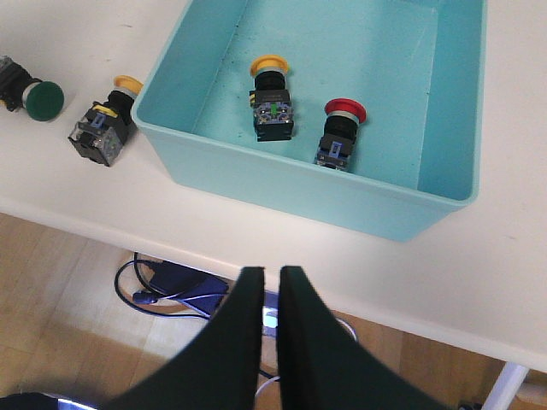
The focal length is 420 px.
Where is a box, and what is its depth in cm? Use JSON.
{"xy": [405, 57], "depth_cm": 45.2}
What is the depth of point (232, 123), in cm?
40.9
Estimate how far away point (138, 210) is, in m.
0.37
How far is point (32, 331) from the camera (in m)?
1.02
